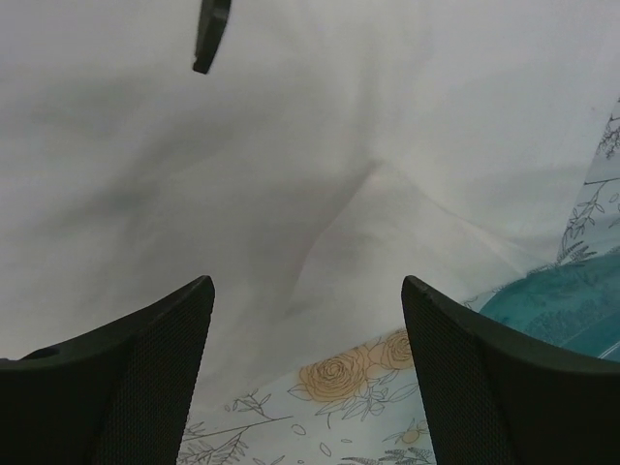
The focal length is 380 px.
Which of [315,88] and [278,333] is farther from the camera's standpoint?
[278,333]

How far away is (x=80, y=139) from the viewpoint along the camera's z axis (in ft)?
0.492

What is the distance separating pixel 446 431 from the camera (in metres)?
0.101

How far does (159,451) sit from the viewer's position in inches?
3.82

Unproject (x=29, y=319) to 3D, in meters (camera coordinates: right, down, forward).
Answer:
(-0.125, 0.037, 0.167)

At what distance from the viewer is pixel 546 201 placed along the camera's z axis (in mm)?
205

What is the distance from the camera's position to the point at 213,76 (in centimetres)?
15.3

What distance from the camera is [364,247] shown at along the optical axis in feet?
0.625

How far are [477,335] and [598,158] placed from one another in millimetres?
177

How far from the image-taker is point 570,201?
208 mm

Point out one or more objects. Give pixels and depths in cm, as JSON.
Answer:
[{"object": "small dark tag", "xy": [211, 34], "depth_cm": 14.6}]

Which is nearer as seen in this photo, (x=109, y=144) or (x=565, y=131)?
(x=109, y=144)

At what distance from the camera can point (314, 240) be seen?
7.24 inches

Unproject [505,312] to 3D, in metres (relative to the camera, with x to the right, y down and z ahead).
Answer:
(0.115, 0.045, 0.223)

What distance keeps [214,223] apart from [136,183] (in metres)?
0.036

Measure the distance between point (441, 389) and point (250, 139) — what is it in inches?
4.72

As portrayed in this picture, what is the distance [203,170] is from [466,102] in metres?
0.125

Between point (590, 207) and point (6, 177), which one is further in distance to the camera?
point (590, 207)
